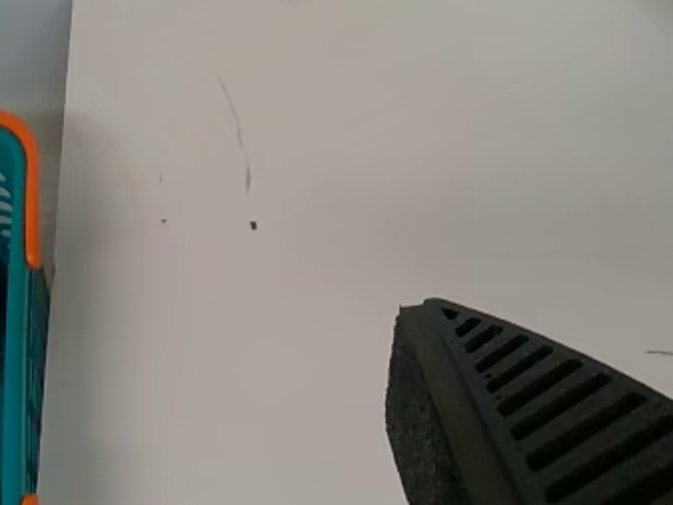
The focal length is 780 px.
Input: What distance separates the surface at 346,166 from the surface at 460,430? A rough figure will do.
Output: 17 in
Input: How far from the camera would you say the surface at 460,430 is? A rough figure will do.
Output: 4 in
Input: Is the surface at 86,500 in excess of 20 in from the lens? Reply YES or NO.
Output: NO
